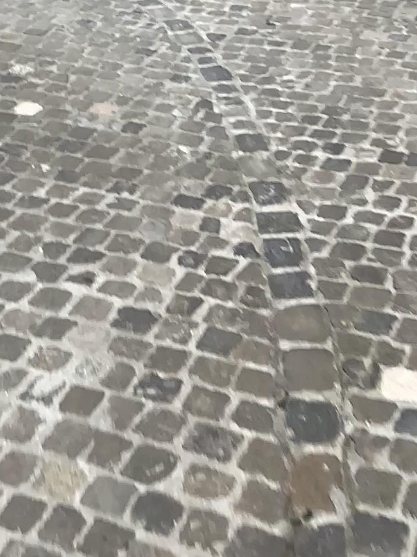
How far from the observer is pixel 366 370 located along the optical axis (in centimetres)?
218

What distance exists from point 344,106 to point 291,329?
1.39m

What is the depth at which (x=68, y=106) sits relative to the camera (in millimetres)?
3440

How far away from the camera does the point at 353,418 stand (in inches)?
80.9

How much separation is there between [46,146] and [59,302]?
0.93m

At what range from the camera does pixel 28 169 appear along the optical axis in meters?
3.02

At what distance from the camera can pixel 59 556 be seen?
68.9 inches

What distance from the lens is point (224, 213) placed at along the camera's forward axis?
280cm

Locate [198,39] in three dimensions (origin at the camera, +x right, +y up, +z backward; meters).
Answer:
(-0.05, 1.04, -4.06)

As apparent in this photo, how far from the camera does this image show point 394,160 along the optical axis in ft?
10.1

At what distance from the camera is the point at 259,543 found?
1783mm

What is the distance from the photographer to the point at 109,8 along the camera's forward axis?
14.4 ft

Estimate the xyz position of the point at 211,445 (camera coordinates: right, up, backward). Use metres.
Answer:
(0.00, -0.34, -1.99)

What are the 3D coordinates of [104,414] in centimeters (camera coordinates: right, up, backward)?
(-22, -29, -207)
